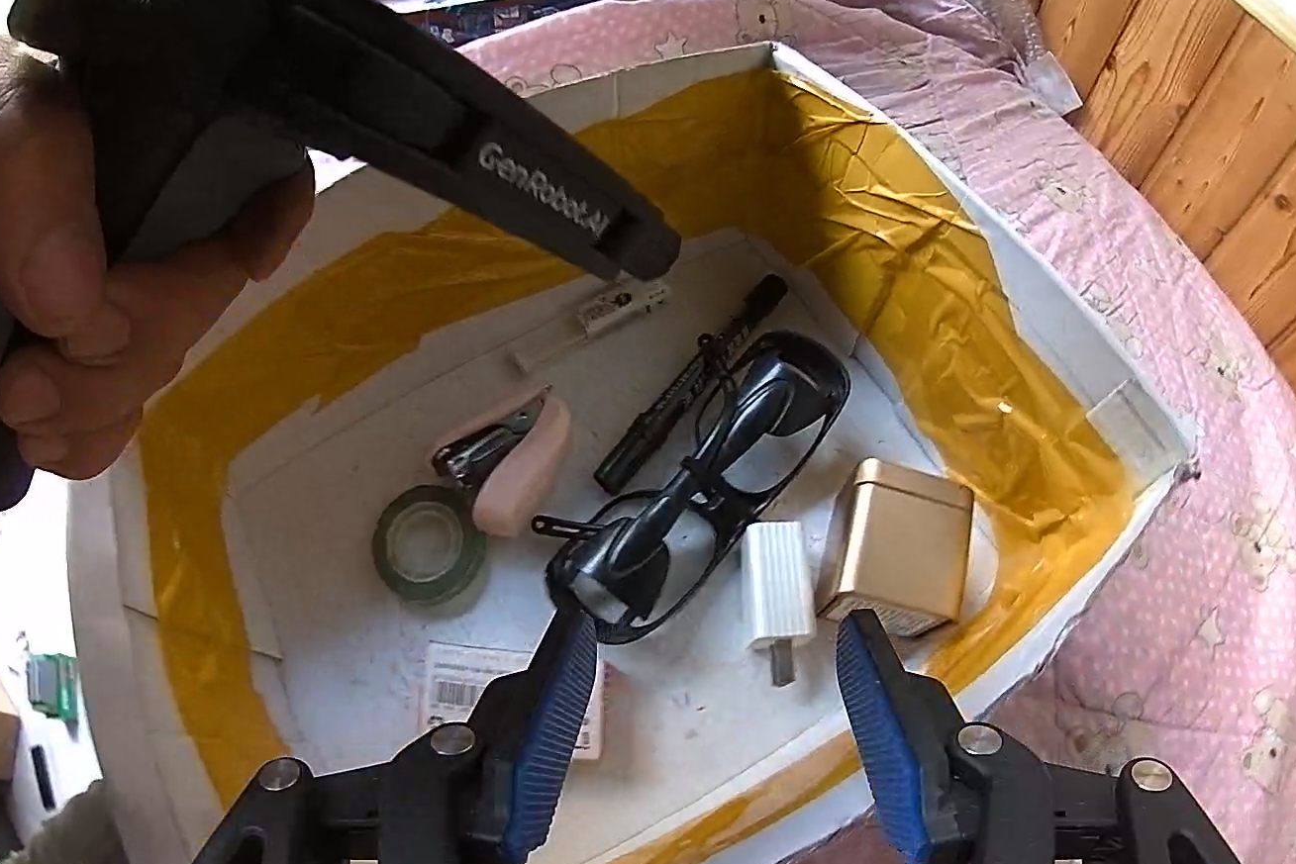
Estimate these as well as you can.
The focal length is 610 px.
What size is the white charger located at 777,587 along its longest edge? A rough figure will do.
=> around 2 inches
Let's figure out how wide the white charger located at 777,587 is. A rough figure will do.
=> around 1 inch
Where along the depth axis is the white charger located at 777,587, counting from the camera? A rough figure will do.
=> around 8 inches
